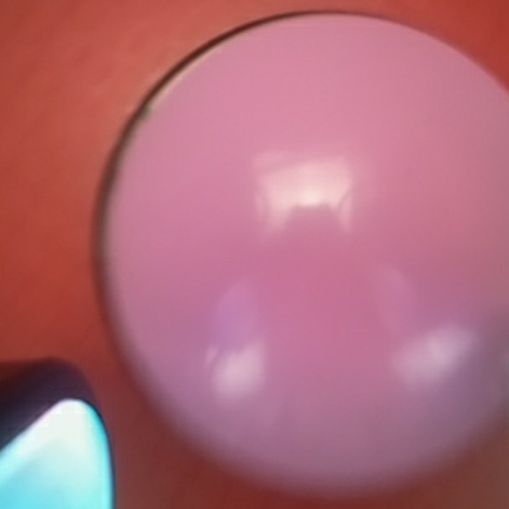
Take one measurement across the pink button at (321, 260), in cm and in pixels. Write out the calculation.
True size ≈ 7.3 cm
Opposite edges: (229, 462), (424, 36)
Size in the image = √((424 − 229)² + (462 − 36)²) = 469 px
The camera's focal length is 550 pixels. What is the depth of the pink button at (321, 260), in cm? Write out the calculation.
Distance from the camera = focal length × true size ÷ size in the image = 550 × 7.3 ÷ 469 = 8.6 cm
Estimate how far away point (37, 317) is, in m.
0.116
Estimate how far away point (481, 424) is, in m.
0.085
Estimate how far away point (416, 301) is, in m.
0.084
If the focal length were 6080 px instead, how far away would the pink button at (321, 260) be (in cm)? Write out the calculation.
Distance from the camera = focal length × true size ÷ size in the image = 6080 × 7.3 ÷ 469 = 94.6 cm
